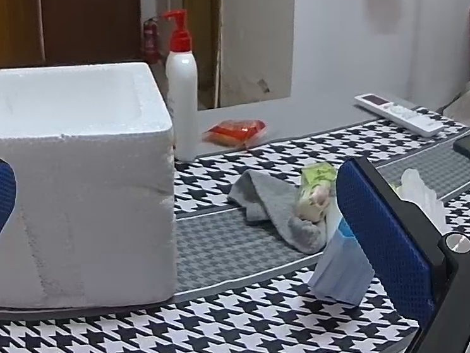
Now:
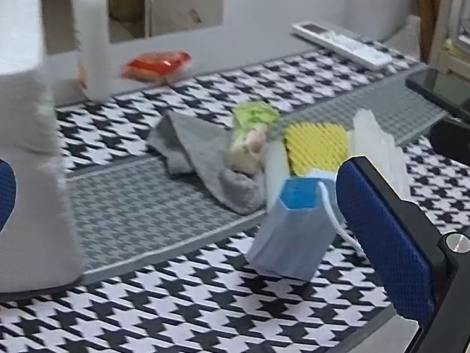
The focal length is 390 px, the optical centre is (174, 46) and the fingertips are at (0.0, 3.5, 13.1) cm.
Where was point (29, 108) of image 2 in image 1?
[163, 159]
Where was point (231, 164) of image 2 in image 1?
[299, 214]
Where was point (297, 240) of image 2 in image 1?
[348, 273]
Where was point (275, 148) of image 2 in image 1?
[334, 200]
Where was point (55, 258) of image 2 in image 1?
[157, 280]
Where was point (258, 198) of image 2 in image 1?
[320, 241]
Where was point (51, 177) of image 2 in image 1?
[168, 211]
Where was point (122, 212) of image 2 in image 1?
[208, 250]
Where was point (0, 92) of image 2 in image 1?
[143, 146]
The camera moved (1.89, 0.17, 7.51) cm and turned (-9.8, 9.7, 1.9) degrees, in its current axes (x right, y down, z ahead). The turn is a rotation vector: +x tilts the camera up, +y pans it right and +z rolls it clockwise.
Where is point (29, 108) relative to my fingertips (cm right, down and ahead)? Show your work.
Match in image 1: (163, 159)
Lens distortion: too large to triangulate
Estimated depth ≈ 16.6 cm
Right of the camera ≈ -6.6 cm
Down from the camera ≈ 2.8 cm
Offset = (right, down, depth) - fingertips = (-6.6, 2.8, 16.6) - (0.0, 3.5, 13.1) = (-6.6, -0.7, 3.5) cm
Would the fingertips close on that exact spot? no
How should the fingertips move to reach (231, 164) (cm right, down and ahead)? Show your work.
Match in image 1: (299, 214)
Lens distortion: too large to triangulate
Estimated depth ≈ 31.3 cm
Right of the camera ≈ 4.7 cm
Down from the camera ≈ 9.9 cm
Offset = (right, down, depth) - fingertips = (4.7, 9.9, 31.3) - (0.0, 3.5, 13.1) = (4.7, 6.4, 18.2) cm
Would the fingertips close on that exact spot? no
